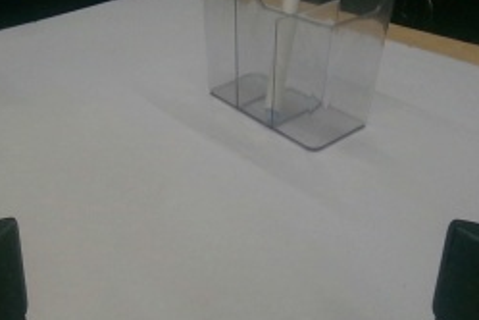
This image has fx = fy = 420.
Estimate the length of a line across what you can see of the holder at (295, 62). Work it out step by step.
Actual size ≈ 13.1 cm
Edge pixels: (208, 61), (378, 61)
Apparent size = 378 − 208 = 170 px
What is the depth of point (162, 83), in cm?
39.4
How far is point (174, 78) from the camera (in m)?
0.402
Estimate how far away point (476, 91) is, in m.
0.343
